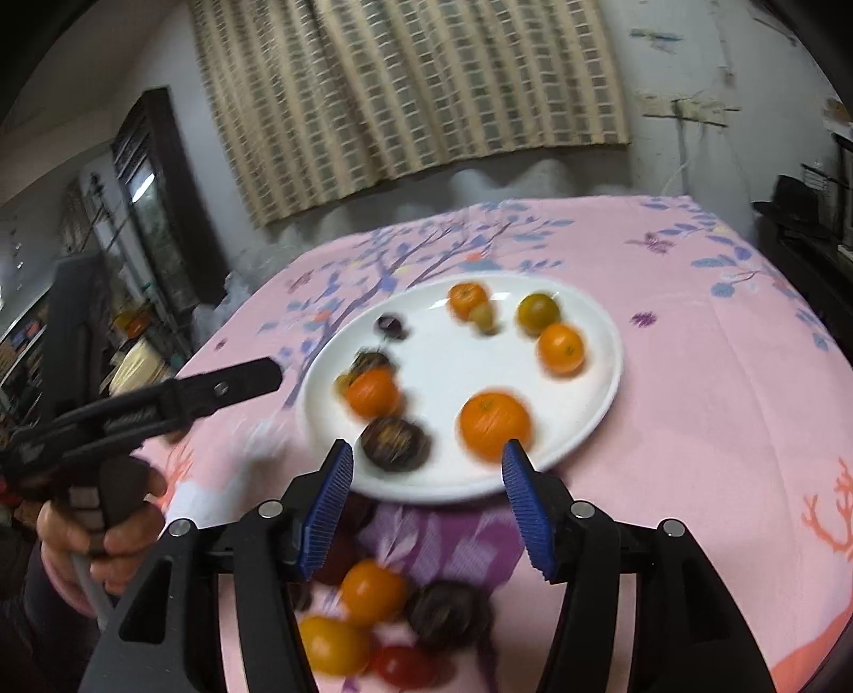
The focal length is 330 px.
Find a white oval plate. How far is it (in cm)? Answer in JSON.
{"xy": [445, 362], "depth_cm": 28.7}
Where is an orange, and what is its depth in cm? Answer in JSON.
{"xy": [493, 417], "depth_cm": 17.7}
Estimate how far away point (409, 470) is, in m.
0.205
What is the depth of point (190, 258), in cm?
121.4
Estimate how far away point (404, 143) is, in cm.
79.3
